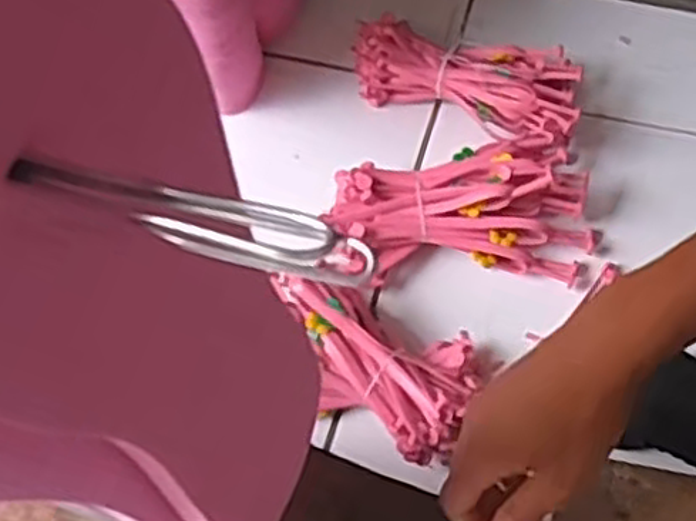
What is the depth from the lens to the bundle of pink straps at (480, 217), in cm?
76.9
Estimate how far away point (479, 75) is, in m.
0.786
